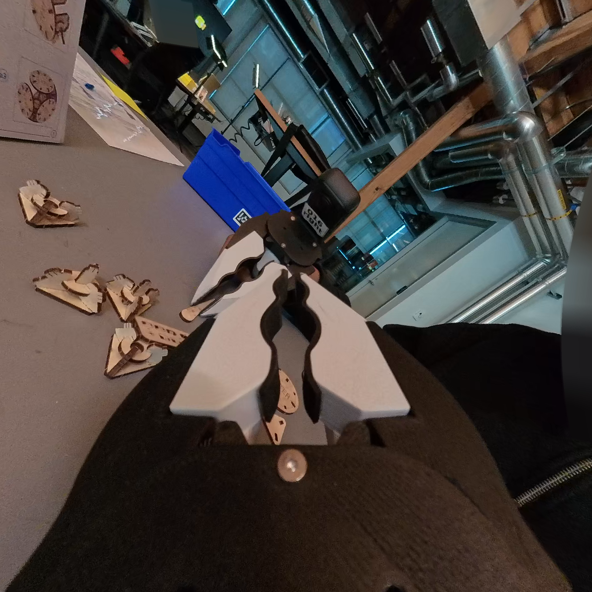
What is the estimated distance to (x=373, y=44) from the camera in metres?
3.46

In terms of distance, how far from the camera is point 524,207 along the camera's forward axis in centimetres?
242.5

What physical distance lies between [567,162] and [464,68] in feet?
4.12

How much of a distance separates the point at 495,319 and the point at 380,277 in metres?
1.66

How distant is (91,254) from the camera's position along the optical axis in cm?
17.5

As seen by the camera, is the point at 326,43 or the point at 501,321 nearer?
the point at 501,321

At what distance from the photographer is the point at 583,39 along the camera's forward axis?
1.75 meters

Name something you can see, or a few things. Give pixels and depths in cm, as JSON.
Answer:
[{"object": "blue bin", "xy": [224, 179], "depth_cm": 45.0}]

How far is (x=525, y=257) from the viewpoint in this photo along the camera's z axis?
2810mm

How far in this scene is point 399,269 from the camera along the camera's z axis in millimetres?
3798

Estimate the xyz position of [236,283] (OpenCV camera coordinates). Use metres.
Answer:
(-0.079, -0.017, 0.331)

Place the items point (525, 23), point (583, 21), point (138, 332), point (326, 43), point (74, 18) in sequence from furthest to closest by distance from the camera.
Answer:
point (326, 43)
point (525, 23)
point (583, 21)
point (74, 18)
point (138, 332)

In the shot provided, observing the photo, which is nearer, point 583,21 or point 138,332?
point 138,332

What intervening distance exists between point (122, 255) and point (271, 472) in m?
0.21

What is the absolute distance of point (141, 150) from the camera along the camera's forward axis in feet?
1.26

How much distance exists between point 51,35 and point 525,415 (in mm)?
516

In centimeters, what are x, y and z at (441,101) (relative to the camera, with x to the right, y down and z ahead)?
(183.3, -244.4, 311.8)

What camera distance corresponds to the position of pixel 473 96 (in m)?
2.40
